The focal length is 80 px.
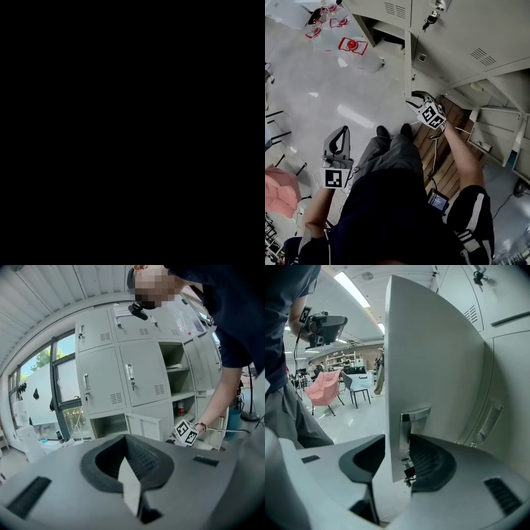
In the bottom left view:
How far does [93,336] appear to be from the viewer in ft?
1.42

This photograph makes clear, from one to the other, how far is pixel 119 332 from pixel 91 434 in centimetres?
74.4

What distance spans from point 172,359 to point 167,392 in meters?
0.48

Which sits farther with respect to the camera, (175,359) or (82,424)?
(82,424)

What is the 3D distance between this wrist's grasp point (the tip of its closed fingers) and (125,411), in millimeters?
378

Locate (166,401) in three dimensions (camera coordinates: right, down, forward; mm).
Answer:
(230, 26, 517)

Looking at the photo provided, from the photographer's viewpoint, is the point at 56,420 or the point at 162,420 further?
the point at 56,420

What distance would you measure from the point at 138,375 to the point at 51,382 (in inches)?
60.89

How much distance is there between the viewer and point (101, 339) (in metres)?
0.44

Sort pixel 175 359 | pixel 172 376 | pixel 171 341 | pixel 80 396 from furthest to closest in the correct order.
pixel 172 376 > pixel 175 359 > pixel 171 341 > pixel 80 396

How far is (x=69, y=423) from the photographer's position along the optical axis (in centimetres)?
113.3

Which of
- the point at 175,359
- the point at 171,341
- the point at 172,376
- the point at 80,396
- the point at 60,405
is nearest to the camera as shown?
the point at 80,396

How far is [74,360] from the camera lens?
105.9 cm

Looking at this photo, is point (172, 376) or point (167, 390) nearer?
point (167, 390)

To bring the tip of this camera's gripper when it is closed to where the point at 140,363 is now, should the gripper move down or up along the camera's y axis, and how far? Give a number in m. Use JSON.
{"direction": "up", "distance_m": 0.276}

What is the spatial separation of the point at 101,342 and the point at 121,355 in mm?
177

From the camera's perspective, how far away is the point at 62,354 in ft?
3.44

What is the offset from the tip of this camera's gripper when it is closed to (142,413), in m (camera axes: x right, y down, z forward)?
(0.067, 0.048, 0.389)

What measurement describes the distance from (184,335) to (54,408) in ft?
6.76

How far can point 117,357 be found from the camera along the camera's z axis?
46.4 centimetres

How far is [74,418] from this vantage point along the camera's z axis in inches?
45.02

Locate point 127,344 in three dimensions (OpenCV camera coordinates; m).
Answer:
(-0.023, -0.358, 0.468)

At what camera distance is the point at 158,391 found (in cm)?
50.6

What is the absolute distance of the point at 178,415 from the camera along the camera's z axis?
2.418ft

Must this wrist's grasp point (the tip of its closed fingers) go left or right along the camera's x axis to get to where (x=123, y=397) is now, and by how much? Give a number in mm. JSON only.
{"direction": "left", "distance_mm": 48}

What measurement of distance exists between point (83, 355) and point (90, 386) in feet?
0.75

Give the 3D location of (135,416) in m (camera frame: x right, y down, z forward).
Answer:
(0.018, 0.100, 0.399)
